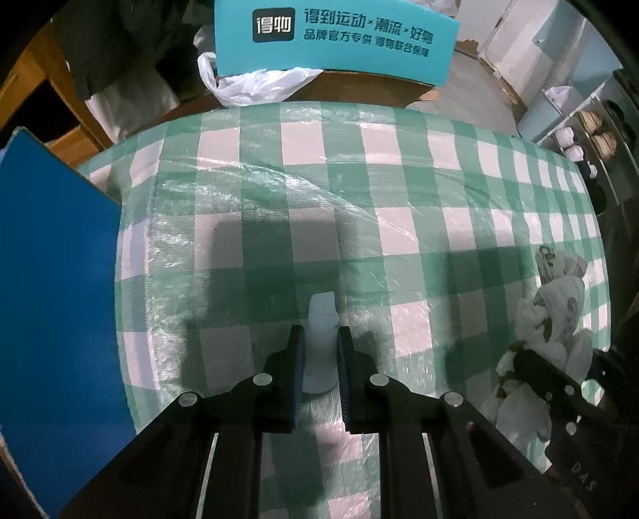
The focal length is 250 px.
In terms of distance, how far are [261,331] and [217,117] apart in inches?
6.08

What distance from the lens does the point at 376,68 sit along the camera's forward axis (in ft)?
0.829

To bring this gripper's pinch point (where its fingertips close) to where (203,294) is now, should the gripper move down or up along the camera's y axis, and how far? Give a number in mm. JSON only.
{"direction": "up", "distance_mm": 20}

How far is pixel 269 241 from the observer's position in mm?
146

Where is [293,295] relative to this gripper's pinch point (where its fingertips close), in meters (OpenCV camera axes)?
(-0.014, -0.019, 0.013)

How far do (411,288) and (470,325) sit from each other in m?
0.063

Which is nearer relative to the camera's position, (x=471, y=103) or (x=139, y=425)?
(x=139, y=425)

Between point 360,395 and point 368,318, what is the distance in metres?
0.080

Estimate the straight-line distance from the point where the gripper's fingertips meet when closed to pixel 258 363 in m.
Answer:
0.039

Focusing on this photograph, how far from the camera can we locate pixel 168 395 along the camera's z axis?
0.111 m

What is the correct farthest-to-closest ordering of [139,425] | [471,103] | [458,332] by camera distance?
[471,103] → [458,332] → [139,425]

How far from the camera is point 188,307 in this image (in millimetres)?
126

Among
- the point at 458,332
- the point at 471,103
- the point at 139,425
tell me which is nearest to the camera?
the point at 139,425

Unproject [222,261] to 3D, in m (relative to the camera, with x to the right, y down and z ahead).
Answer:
(-0.056, -0.005, 0.137)

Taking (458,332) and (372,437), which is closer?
(372,437)

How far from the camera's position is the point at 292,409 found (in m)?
0.066

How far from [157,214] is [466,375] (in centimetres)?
25.0

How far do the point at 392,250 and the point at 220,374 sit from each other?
0.134 metres

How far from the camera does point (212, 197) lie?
141mm

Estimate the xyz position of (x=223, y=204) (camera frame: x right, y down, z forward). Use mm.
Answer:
(-59, -40, 142)

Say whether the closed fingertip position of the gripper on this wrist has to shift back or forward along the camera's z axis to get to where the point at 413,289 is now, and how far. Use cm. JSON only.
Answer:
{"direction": "forward", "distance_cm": 2.8}

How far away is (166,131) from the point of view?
0.138 m

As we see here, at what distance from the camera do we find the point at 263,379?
2.97 inches

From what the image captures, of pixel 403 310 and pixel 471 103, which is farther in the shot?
pixel 471 103

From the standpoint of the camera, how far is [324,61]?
0.778 feet

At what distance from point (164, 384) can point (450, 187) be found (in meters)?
0.248

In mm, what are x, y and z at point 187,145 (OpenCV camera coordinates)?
(-92, -88, 140)
